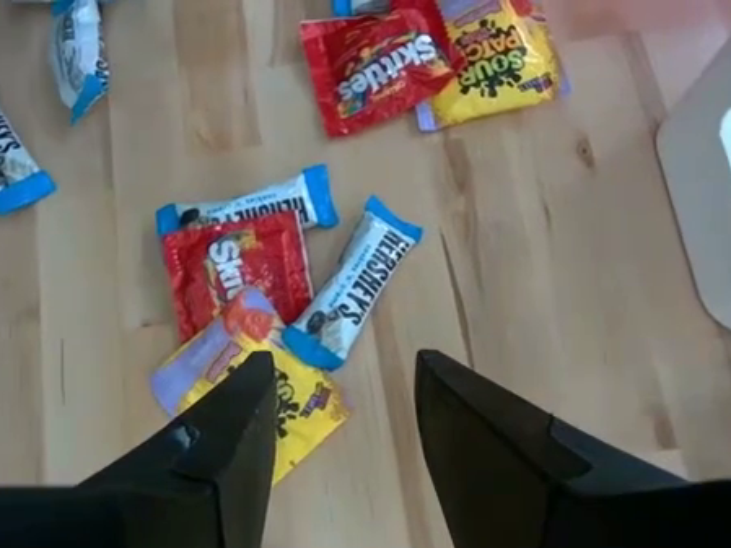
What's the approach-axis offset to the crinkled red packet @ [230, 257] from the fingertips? 16.1 cm
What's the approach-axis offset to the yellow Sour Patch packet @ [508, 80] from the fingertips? 20.2 cm
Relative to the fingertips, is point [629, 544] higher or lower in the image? lower
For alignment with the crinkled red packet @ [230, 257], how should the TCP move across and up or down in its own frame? left: 5.0 cm, down: 2.3 cm
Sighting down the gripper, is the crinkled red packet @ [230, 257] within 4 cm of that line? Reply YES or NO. NO
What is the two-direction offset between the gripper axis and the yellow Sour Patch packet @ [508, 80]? right: 9.5 cm, up: 6.2 cm
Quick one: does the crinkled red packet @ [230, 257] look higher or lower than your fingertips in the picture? higher
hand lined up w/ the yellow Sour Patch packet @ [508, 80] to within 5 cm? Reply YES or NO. NO
